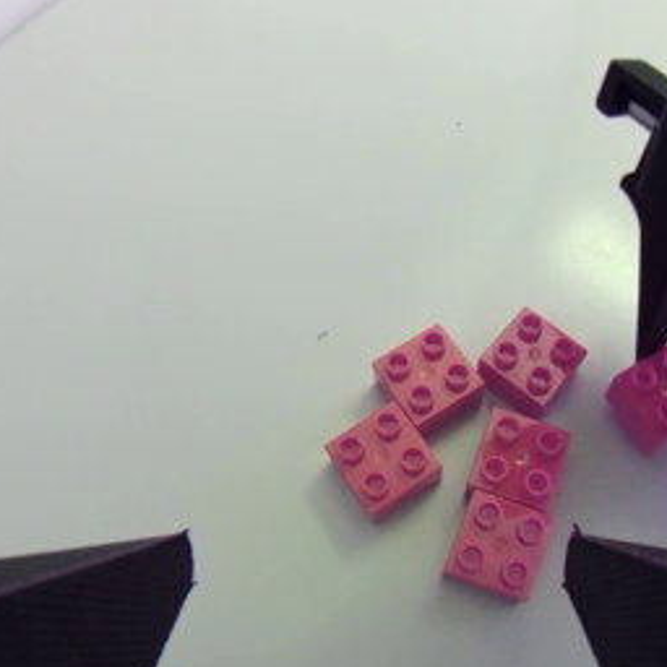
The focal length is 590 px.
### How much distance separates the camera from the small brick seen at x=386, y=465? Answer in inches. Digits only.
8.2

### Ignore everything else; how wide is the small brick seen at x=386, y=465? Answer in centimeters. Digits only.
3.1

